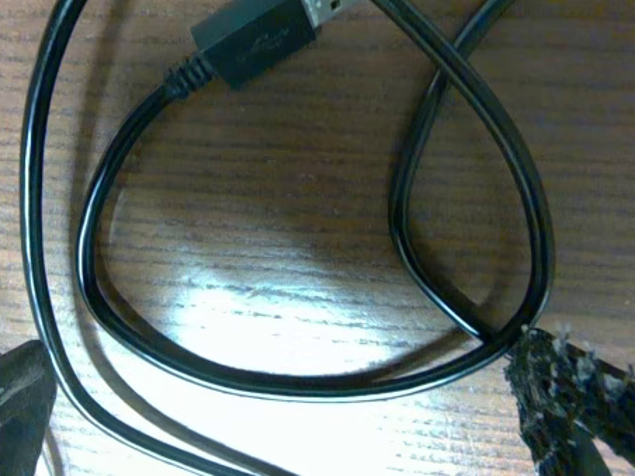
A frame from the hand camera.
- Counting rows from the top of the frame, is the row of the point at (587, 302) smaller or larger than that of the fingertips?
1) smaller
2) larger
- 1)
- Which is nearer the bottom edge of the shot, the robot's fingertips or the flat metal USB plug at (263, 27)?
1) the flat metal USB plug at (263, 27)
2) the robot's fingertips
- 2)
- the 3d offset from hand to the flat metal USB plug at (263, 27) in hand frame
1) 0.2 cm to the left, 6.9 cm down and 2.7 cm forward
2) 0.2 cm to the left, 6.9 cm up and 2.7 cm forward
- 2)
